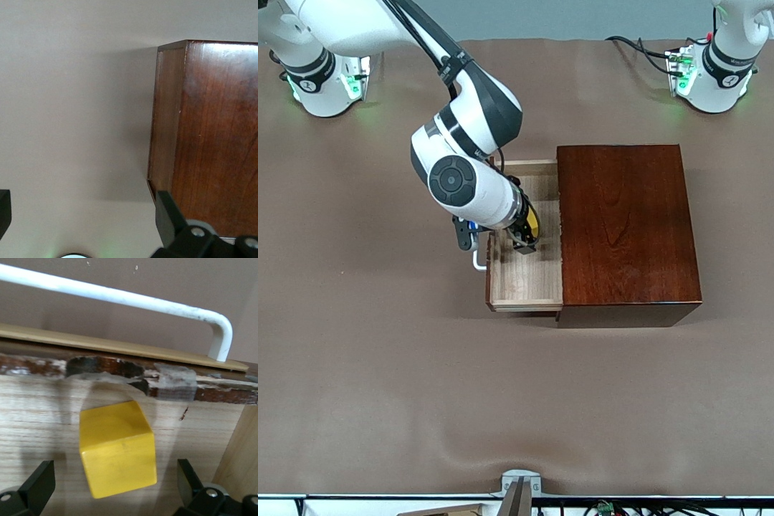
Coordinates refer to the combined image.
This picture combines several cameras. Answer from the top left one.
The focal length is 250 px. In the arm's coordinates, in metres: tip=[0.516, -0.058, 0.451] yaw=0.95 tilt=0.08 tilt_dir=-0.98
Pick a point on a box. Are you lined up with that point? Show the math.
Box: at (237, 139)
Going straight down, the gripper lands at: (99, 106)
Gap right in the picture ≈ 0.233 m
Gap up in the picture ≈ -0.031 m
Picture right, in the arm's axes = (cos(yaw), sin(yaw)) = (cos(0.95), sin(0.95)) = (0.582, 0.813)
Picture up, in the arm's axes = (-sin(yaw), cos(yaw)) = (-0.813, 0.582)
Move = gap right × picture right + gap up × picture up = 0.233 × (0.582, 0.813) + (-0.031) × (-0.813, 0.582) = (0.161, 0.171) m
New position = tip + move = (0.516, -0.058) + (0.161, 0.171) = (0.677, 0.113) m
Length of the move = √(0.161² + 0.171²) = 0.235 m
Lined up (within 0.02 m)? 0.235 ≥ 0.02, so no
